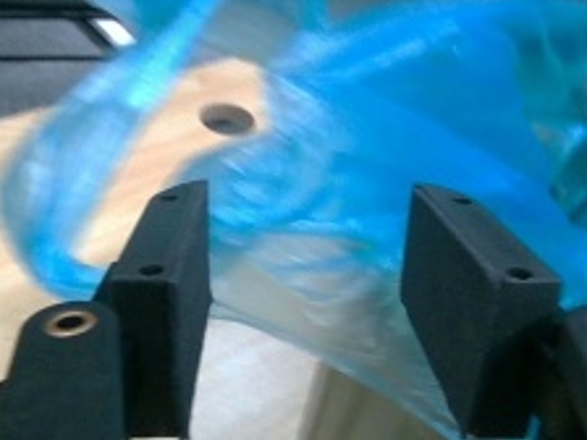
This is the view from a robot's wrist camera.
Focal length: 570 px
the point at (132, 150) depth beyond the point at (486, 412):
15 inches
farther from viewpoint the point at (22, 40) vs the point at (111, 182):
the point at (22, 40)
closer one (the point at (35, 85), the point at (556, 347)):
the point at (556, 347)
